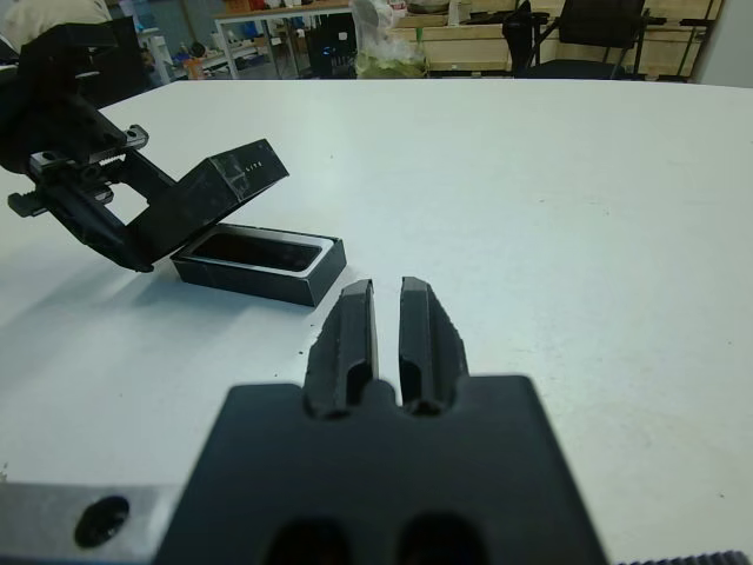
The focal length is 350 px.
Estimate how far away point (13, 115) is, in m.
0.20
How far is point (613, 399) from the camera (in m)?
0.16
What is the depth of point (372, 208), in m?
0.30
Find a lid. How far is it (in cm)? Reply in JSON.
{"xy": [237, 175], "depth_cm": 19.9}
